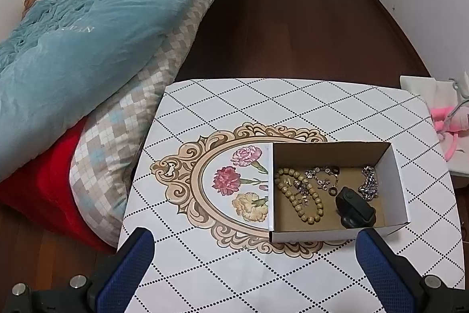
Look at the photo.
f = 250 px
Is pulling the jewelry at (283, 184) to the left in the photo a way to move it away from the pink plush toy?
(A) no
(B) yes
B
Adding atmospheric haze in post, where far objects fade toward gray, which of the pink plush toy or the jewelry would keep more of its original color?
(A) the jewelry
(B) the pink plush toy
A
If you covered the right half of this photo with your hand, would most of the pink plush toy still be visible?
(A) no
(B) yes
A
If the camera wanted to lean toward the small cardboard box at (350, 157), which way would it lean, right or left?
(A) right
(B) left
A
